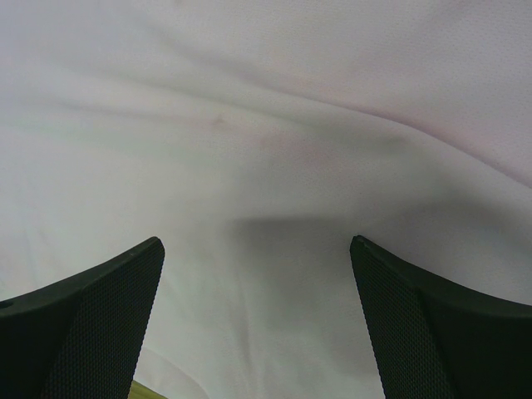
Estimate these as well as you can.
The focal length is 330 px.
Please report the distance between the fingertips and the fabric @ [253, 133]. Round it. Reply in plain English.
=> Distance from the claw tips to the fabric @ [253, 133] is estimated at 5 cm.
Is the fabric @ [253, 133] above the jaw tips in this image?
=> Yes.
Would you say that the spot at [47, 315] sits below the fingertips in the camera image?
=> Yes.
